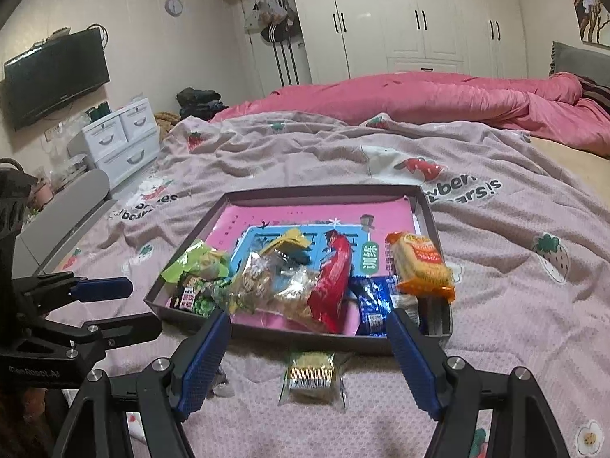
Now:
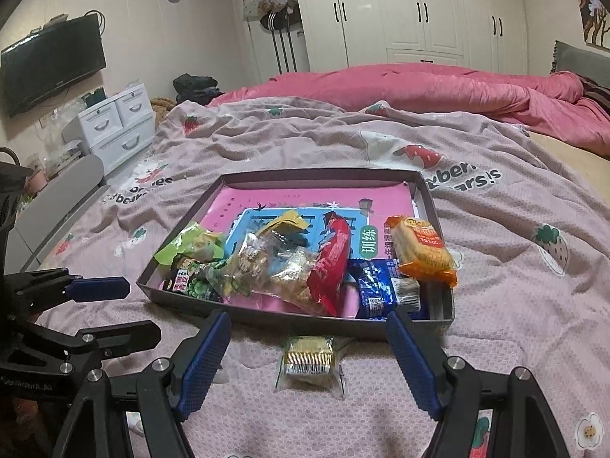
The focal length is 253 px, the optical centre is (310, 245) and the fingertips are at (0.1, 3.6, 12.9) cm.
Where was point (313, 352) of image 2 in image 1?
[315, 367]
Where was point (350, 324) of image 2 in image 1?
[351, 339]
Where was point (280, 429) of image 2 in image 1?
[284, 440]
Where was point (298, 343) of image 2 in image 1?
[300, 359]
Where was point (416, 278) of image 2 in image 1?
[414, 295]
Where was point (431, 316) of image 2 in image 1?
[430, 331]
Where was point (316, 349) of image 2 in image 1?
[318, 365]
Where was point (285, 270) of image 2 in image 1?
[288, 288]
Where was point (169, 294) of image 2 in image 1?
[176, 311]
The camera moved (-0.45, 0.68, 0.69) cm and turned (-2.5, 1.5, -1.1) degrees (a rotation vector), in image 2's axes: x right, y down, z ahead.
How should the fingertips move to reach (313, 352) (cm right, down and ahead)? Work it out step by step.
Same point in image 1: (315, 367)
Lens distortion: small
With the camera's turn undone = (315, 367) rotated by (2.5, -1.5, 1.1) degrees = (306, 354)
Parallax in x = 306 - 313 = -7 px, too small to triangulate
Depth ~ 16.7 cm
Right of the camera ~ 0.2 cm
Down from the camera ~ 7.5 cm
Offset = (right, down, depth) - fingertips = (0.2, 7.5, 16.7) - (0.1, 3.6, 12.9) = (0.1, 3.9, 3.8) cm
Between the fingers? no
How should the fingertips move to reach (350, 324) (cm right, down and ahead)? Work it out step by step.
Same point in image 1: (351, 339)
Lens distortion: small
With the camera's turn undone = (351, 339) rotated by (2.5, -1.5, 1.1) degrees = (342, 327)
Parallax in x = 342 - 350 = -8 px, too small to triangulate
Depth ~ 17.2 cm
Right of the camera ~ 2.9 cm
Down from the camera ~ 5.6 cm
Offset = (right, down, depth) - fingertips = (2.9, 5.6, 17.2) - (0.1, 3.6, 12.9) = (2.8, 2.0, 4.3) cm
Between the fingers? no
